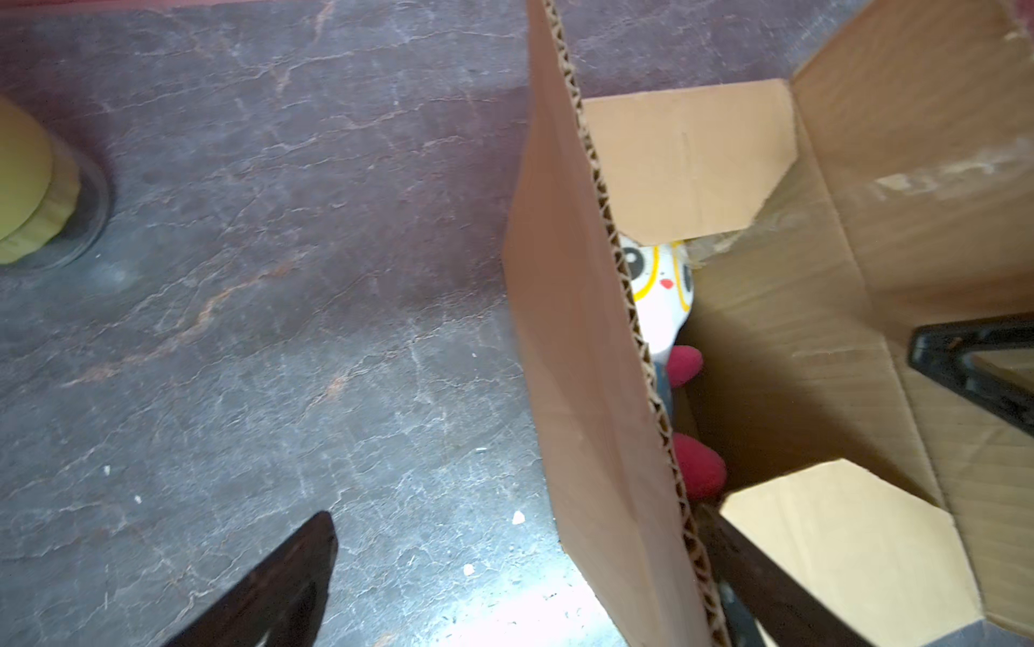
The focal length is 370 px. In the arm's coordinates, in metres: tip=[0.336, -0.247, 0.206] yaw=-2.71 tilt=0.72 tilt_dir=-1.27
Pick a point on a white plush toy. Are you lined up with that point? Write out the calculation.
White plush toy: pixel (660, 291)
Going straight down, the gripper lands at: (481, 456)
Gap right in the image ≈ 0.106 m
Gap up in the image ≈ 0.098 m
Image right, in the arm's axes = (cos(yaw), sin(yaw)) = (cos(-2.71), sin(-2.71)) = (-0.908, -0.418)
Image up, in the arm's axes = (-sin(yaw), cos(yaw)) = (0.418, -0.908)
Move = gap right · image right + gap up · image up = 0.106 · (-0.908, -0.418) + 0.098 · (0.418, -0.908) = (-0.055, -0.133) m
New position = tip + move = (0.336, -0.247) + (-0.055, -0.133) = (0.281, -0.380) m
Length of the move = √((-0.055)² + (-0.133)²) = 0.144 m
Lined up (within 0.02 m)? 0.144 ≥ 0.02, so no
